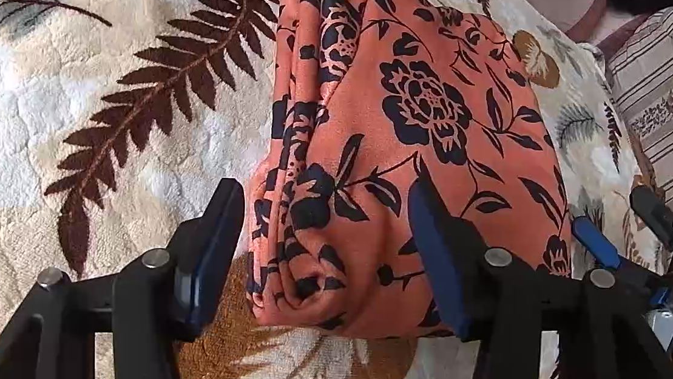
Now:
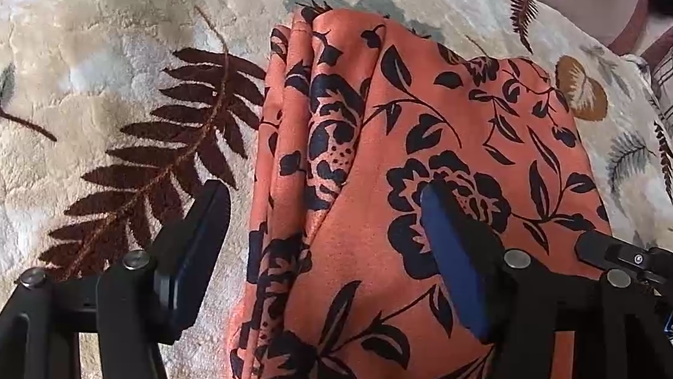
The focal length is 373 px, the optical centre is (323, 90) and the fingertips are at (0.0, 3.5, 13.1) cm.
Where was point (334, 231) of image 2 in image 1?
[344, 96]
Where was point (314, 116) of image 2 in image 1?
[326, 19]
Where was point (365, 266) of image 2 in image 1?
[366, 127]
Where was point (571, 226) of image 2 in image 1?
[522, 143]
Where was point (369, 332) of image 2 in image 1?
[370, 180]
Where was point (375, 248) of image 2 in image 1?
[373, 115]
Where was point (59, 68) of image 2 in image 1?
out of view
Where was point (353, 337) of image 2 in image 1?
[358, 180]
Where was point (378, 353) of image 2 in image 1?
[378, 197]
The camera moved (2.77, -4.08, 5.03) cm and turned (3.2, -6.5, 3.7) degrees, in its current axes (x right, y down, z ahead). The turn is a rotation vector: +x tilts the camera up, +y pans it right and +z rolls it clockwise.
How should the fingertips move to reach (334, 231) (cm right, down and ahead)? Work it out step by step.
Match in image 1: (344, 96)
Lens distortion: small
Without the rotation = (344, 96) rotated by (-3.2, 6.5, -3.7) degrees = (388, 114)
Shift in y = 114 - 231 = -117 px
Pixels from centre = 114 - 90 = 24 px
Depth = (focal length × move down - pixels from centre × move ahead) / shift = (373 × (-4.08) - 24 × 5.03) / (-117) = (-1521.84 - 120.72) / (-117) = -1642.56 / (-117) = 14.0 cm
Right of the camera ≈ 0.4 cm
Down from the camera ≈ 5.6 cm
From the fingertips = (right, down, depth) - fingertips = (0.4, 5.6, 14.0) - (0.0, 3.5, 13.1) = (0.4, 2.1, 0.9) cm
Between the fingers? no
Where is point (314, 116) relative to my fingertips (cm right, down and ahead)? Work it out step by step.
Match in image 1: (326, 19)
Lens distortion: small
Without the rotation = (326, 19) rotated by (-3.2, 6.5, -3.7) degrees = (364, 39)
Shift in y = 39 - 116 = -77 px
Pixels from centre = 39 - 90 = -51 px
Depth = (focal length × move down - pixels from centre × move ahead) / shift = (373 × (-4.08) - (-51) × 5.03) / (-77) = (-1521.84 - (-256.53)) / (-77) = -1265.31 / (-77) = 16.4 cm
Right of the camera = (x - centre x) × depth / focal length = (314 - 323) × 16.4 / 373 = -0.4 cm
Down from the camera = (y - centre y) × depth / focal length = (116 - 90) × 16.4 / 373 = 1.1 cm
From the fingertips = (right, down, depth) - fingertips = (-0.4, 1.1, 16.4) - (0.0, 3.5, 13.1) = (-0.4, -2.4, 3.3) cm
Between the fingers? no
